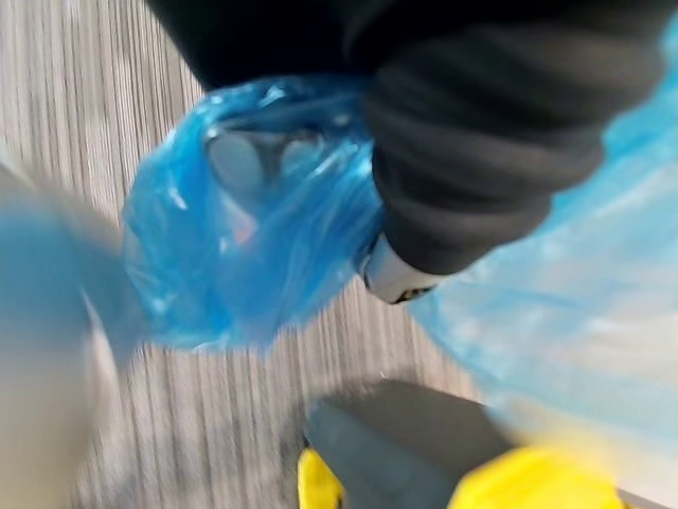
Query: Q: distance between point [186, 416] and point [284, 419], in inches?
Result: Straight line: 6.5 in.
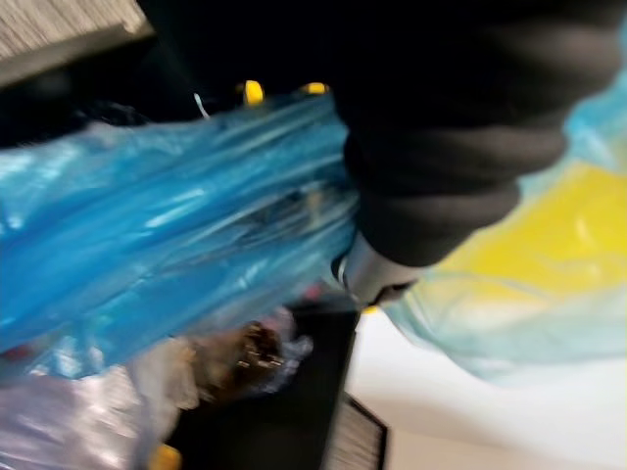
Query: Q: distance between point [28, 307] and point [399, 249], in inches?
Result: Straight line: 4.4 in.
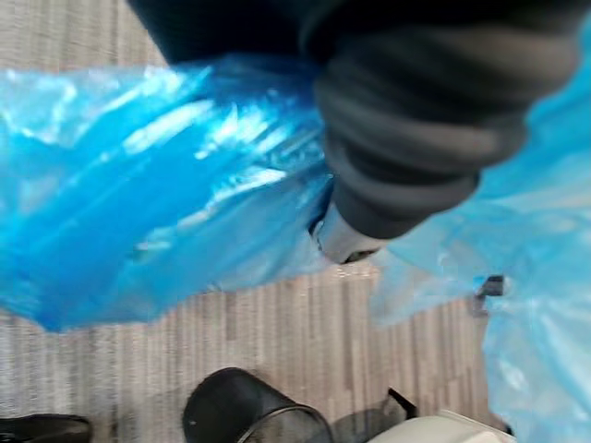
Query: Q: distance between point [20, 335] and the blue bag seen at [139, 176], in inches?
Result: Straight line: 23.2 in.
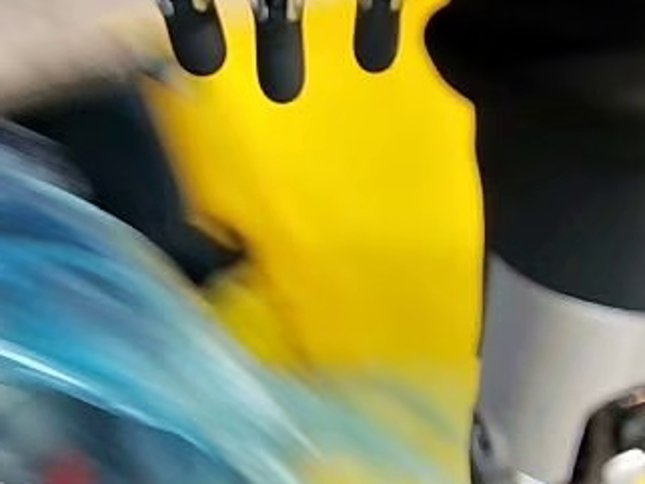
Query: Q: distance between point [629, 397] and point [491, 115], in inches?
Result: Straight line: 1.7 in.
